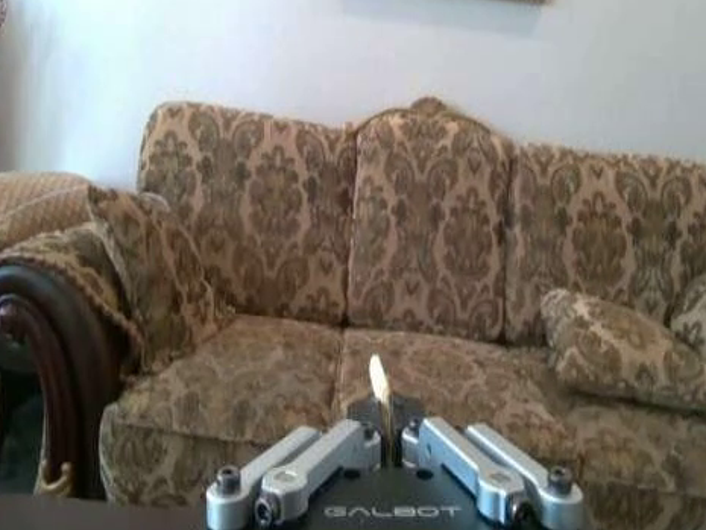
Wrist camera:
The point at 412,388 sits 50 in from the camera.
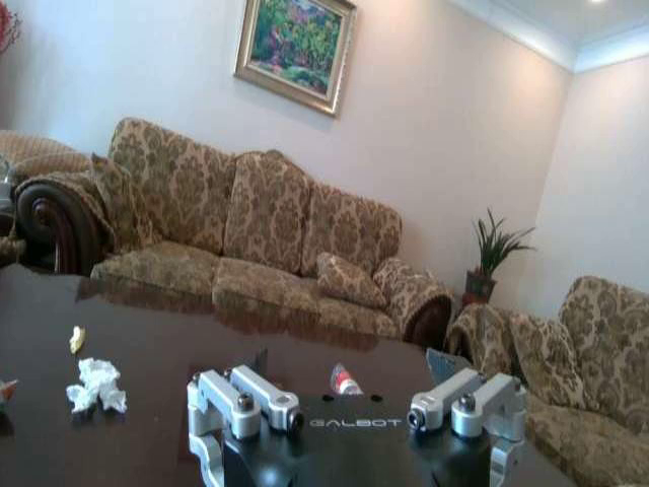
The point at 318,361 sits 46 in from the camera.
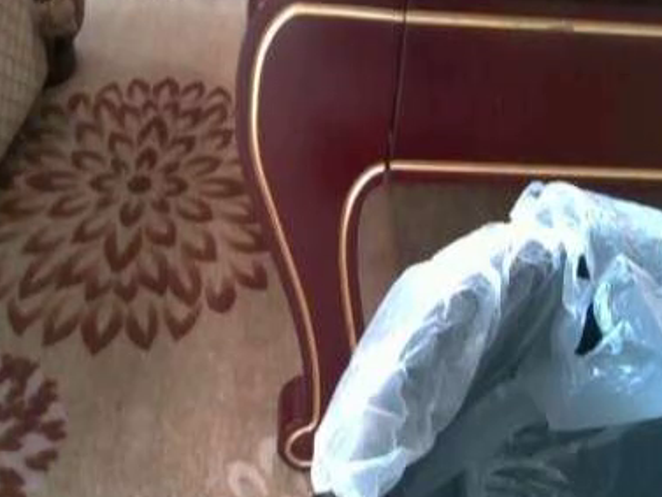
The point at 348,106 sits 18 in from the camera.
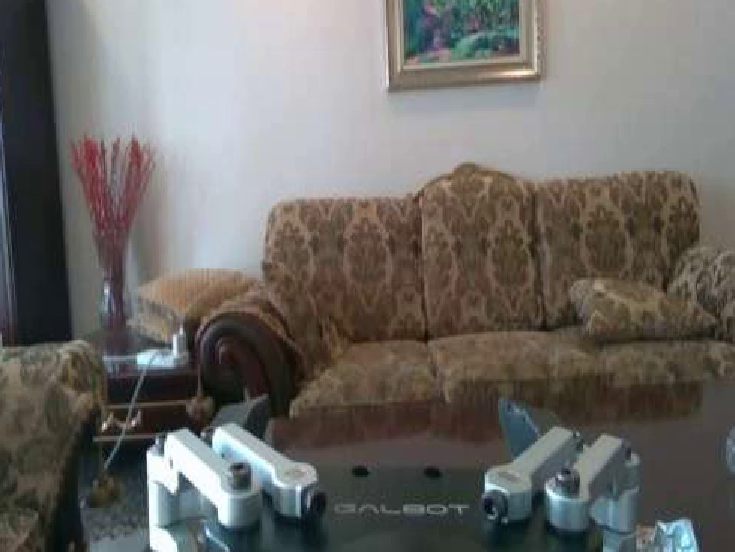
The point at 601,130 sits 102 in from the camera.
